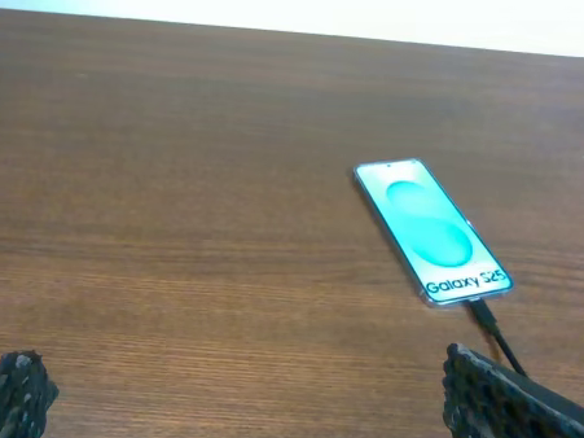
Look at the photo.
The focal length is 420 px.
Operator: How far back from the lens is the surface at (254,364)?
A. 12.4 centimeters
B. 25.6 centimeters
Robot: B
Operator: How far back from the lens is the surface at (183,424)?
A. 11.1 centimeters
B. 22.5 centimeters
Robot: B
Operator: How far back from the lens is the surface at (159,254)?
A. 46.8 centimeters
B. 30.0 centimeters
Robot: B
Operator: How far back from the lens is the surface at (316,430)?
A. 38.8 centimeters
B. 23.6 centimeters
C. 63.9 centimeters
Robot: B
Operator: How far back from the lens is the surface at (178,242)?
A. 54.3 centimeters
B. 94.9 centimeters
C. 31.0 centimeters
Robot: C
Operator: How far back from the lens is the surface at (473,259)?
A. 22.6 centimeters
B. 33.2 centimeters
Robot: B
